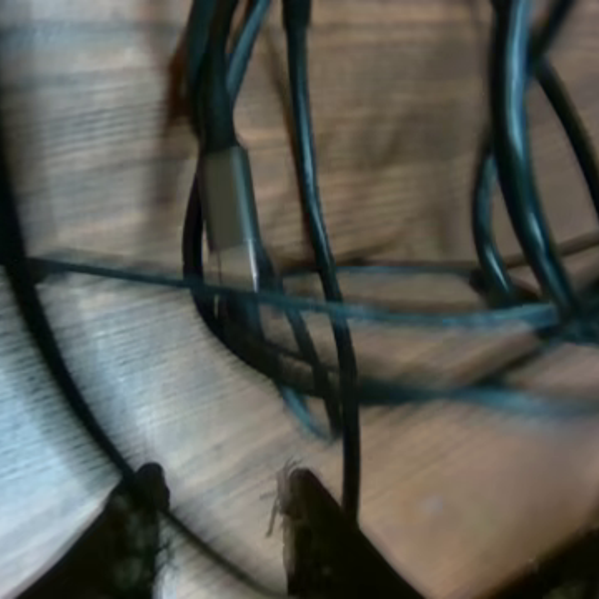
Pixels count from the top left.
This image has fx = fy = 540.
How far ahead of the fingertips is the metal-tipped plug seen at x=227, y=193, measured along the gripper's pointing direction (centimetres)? About 6.6 centimetres
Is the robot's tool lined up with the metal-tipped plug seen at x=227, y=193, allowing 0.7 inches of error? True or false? False
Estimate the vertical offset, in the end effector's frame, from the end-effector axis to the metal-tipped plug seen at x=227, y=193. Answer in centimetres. Up by 3.6 centimetres
